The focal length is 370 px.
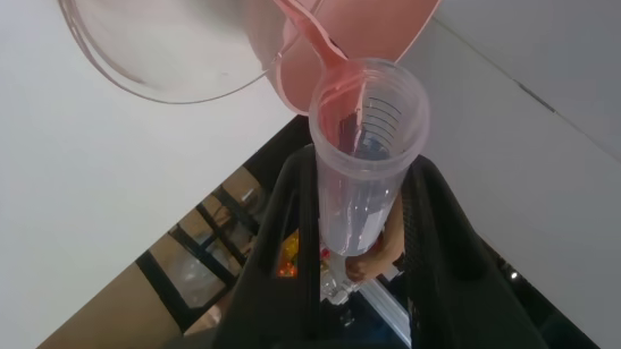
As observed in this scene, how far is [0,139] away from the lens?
0.199 meters

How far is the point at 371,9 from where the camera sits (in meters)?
0.274

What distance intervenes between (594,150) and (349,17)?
0.280 m

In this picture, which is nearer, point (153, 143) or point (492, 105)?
point (153, 143)

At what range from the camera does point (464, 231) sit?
89 mm

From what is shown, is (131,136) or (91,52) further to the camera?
(131,136)

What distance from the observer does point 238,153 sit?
377mm

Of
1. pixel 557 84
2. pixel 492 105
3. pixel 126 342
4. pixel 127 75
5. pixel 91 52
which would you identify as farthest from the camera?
pixel 126 342

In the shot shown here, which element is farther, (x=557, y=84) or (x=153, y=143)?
(x=557, y=84)

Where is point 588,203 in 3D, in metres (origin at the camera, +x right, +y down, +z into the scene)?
(0.319, 0.033, 0.404)

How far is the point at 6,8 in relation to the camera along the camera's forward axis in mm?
159

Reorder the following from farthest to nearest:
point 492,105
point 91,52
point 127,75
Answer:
point 492,105 > point 127,75 > point 91,52

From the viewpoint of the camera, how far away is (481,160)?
521 millimetres

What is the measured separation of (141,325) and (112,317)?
0.162m

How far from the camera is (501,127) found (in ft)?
1.451

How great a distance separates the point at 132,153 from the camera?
273 mm

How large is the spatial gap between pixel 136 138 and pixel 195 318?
69.0 cm

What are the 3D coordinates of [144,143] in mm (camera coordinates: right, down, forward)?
(-121, -23, 274)

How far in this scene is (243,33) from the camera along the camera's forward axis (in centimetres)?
25.9

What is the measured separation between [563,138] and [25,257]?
19.49 inches

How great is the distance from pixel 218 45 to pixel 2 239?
19.1cm

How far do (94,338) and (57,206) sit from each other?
171.0 cm

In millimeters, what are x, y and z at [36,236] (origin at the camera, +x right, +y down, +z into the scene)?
(-194, 44, 269)
